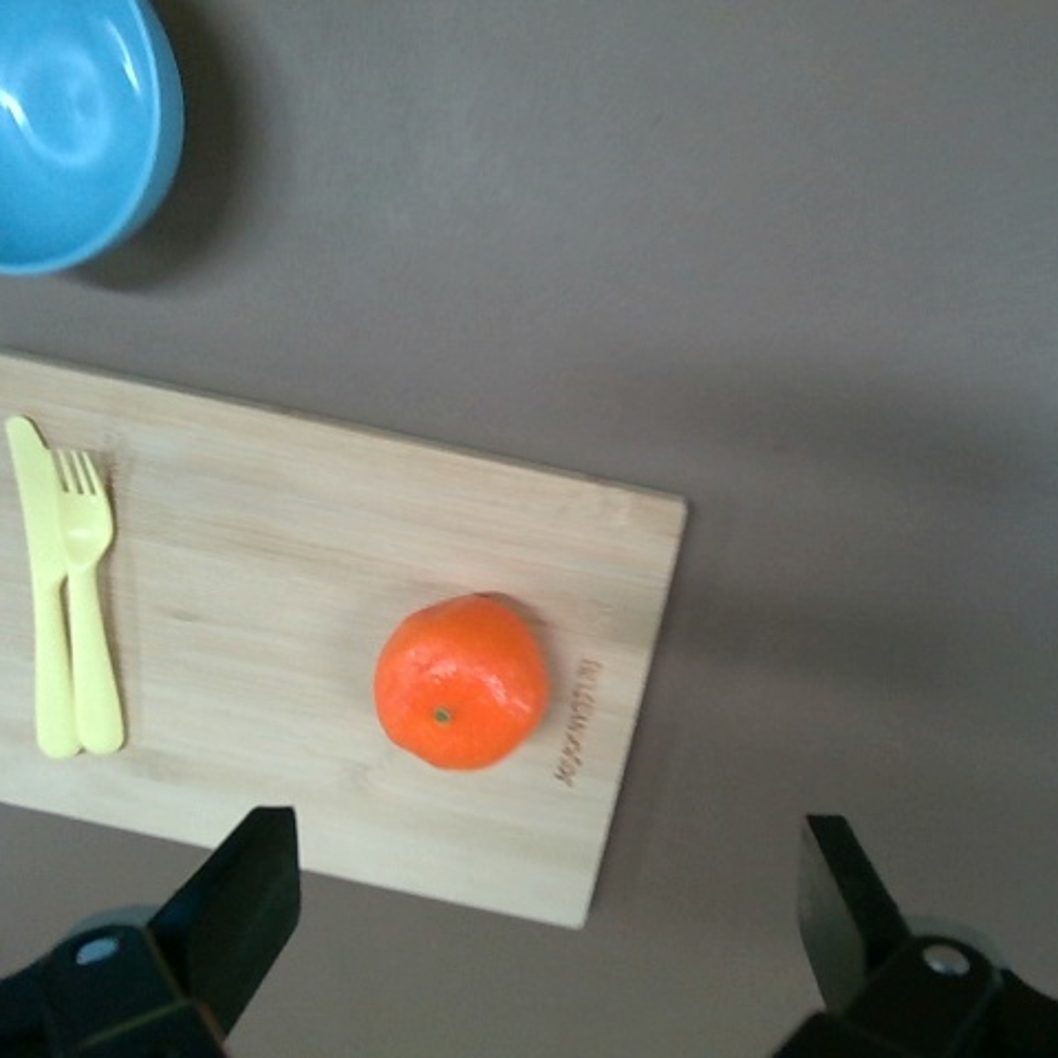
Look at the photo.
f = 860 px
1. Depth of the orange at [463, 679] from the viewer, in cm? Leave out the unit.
35.1
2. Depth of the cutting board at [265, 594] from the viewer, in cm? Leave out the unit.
40.0
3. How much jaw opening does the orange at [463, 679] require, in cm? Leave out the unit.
7.5
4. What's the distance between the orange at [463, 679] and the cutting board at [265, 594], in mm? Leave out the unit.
117
